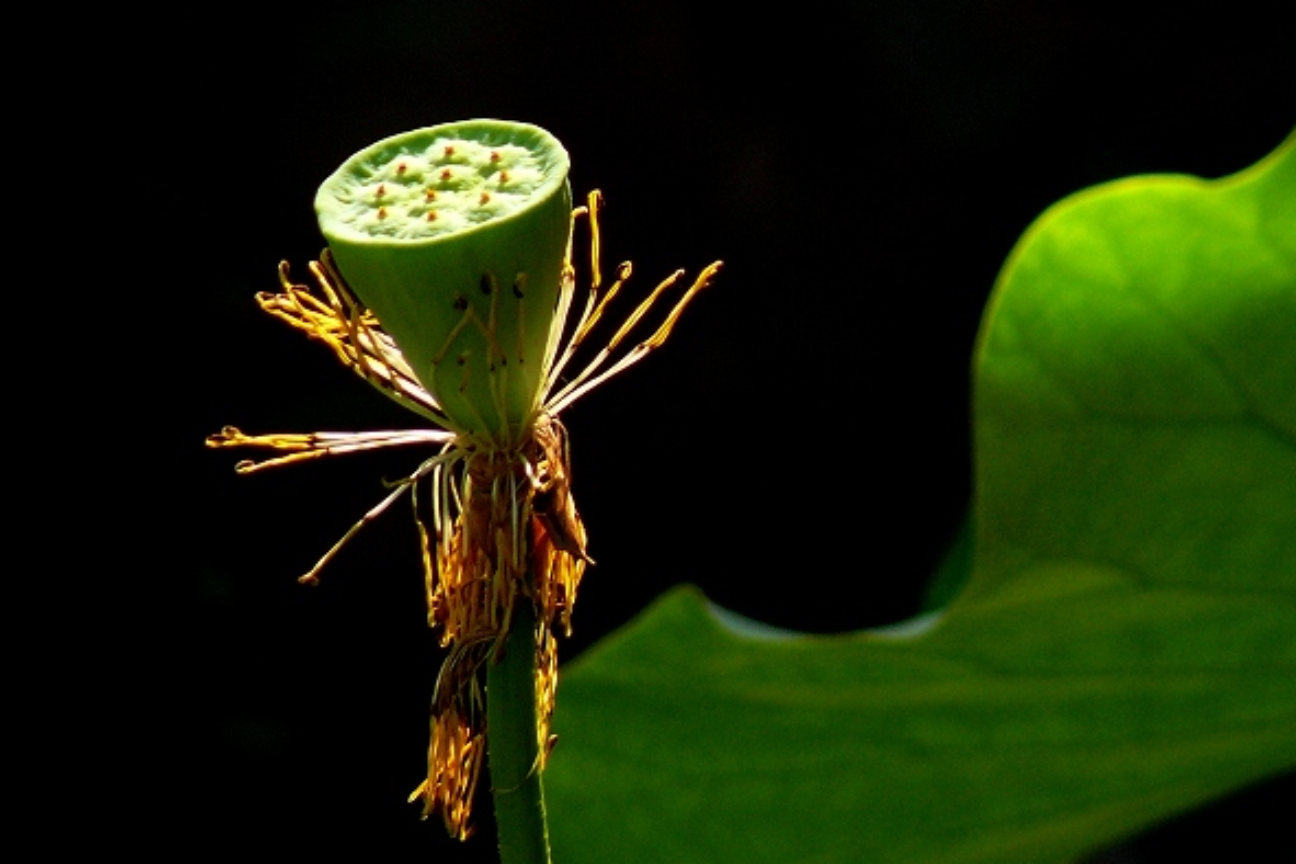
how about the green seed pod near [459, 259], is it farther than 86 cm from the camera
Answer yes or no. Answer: No.
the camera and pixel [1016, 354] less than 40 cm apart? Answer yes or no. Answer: No.
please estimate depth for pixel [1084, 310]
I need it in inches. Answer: About 33.5 in.
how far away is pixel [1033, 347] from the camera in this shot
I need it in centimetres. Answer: About 85.2 cm.
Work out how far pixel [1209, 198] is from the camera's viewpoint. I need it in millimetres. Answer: About 833 mm.
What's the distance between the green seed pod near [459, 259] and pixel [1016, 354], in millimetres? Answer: About 303 mm.
